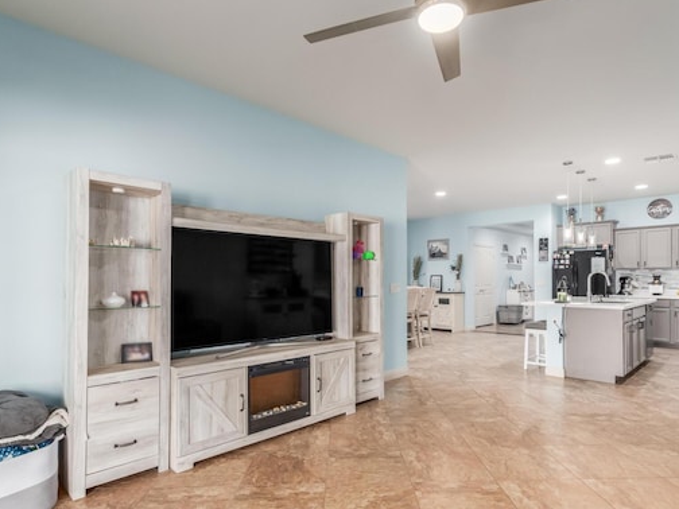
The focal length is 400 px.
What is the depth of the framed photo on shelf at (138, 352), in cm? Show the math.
Opposite edges: (120, 353), (152, 351)
Real size ≈ 21.4 cm
Size in pixels = √((152 − 120)² + (353 − 351)²) = 32 px
Distance from the camera = focal length × real size ÷ size in pixels = 400 × 21.4 ÷ 32 = 267.5 cm
